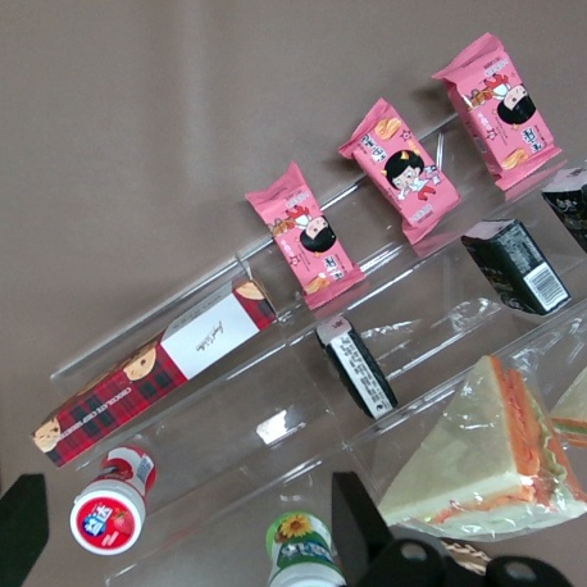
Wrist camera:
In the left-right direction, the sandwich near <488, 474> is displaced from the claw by 0.16 m right.
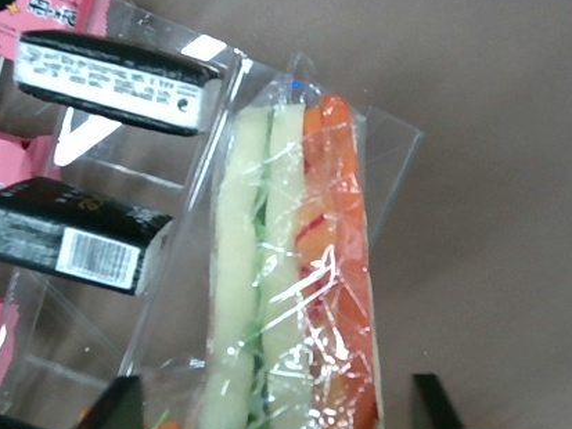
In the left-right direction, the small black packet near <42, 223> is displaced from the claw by 0.10 m left.
